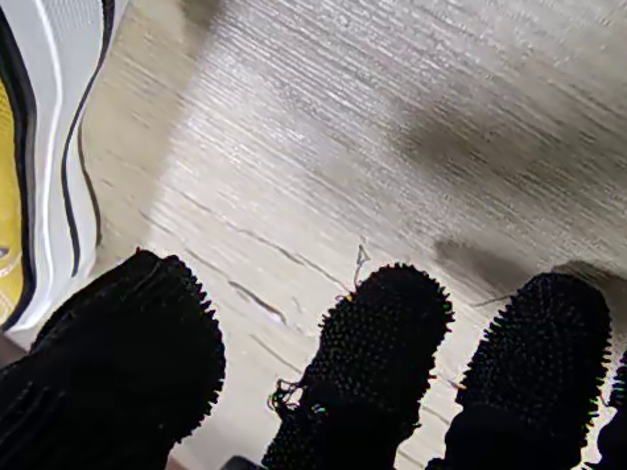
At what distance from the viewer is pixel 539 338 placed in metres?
0.10

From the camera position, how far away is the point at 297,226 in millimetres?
159

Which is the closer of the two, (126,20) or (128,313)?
(128,313)

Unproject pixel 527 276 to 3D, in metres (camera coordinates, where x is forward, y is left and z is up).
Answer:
(0.122, -0.037, -0.007)

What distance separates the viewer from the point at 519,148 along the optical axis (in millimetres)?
101

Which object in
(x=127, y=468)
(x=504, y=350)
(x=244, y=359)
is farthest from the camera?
(x=244, y=359)

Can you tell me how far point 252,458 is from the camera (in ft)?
1.24

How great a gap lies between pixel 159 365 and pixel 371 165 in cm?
6.2

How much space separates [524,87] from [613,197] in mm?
19

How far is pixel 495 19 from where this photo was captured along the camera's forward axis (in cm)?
8.9

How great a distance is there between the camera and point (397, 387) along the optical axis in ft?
0.34

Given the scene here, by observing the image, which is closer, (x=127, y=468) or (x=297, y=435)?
(x=127, y=468)

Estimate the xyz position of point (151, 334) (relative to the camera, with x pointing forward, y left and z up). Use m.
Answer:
(0.077, 0.017, -0.011)

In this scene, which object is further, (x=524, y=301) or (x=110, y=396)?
(x=524, y=301)

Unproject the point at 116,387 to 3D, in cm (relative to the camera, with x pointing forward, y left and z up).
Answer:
(7.2, 2.0, -1.5)

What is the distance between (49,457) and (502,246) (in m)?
0.08

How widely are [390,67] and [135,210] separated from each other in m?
0.12

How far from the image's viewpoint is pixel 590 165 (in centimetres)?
9.5

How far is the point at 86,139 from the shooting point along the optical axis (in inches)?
7.73

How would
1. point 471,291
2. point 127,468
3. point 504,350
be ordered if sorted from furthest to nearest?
point 471,291
point 504,350
point 127,468

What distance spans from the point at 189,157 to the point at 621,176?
0.10 metres

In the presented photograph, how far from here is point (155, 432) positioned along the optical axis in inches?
2.90
